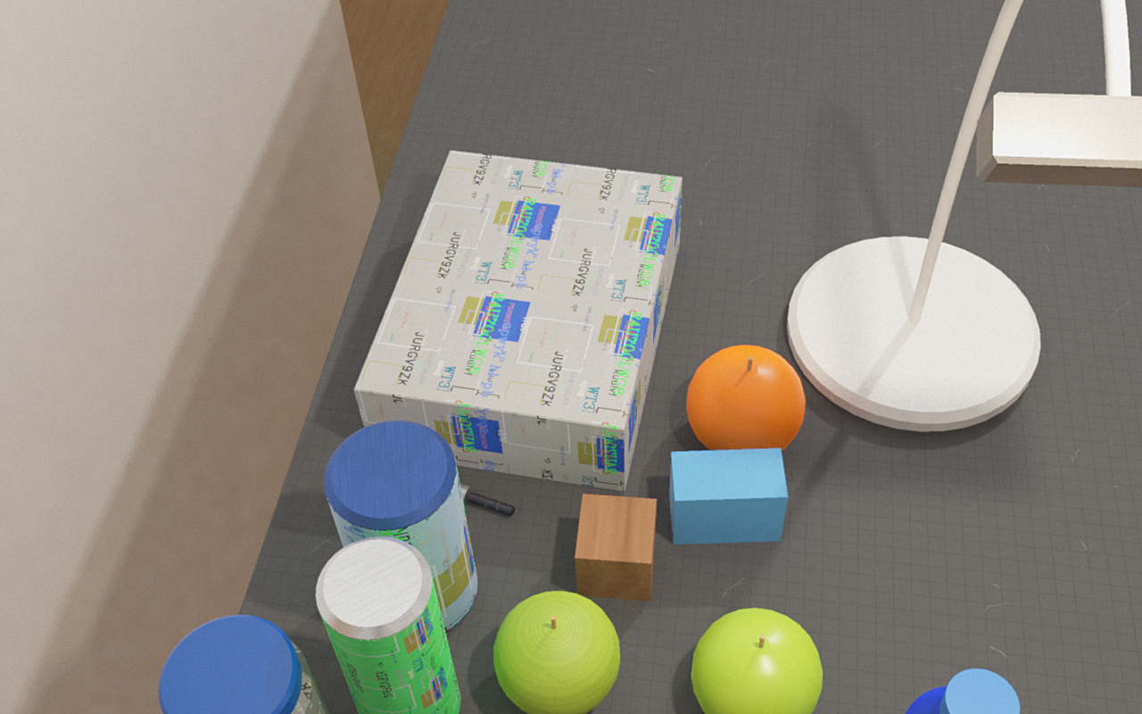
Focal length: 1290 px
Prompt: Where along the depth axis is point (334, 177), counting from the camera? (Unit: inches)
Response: Somewhere near 76.1 in.

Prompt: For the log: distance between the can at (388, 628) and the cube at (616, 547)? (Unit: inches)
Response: It comes to 6.5 in.

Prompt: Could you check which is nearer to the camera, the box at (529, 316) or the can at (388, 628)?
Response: The nearer one is the can.

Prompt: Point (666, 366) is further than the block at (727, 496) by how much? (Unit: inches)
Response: It's 4.7 in farther away.

